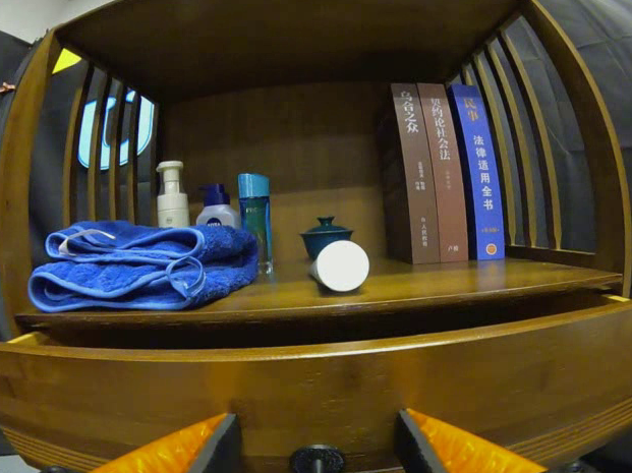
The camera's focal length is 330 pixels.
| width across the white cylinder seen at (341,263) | 3.9cm |
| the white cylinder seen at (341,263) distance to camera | 22.9cm |
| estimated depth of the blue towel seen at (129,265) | 21.6cm |
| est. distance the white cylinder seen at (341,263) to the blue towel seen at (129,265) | 15.4cm |
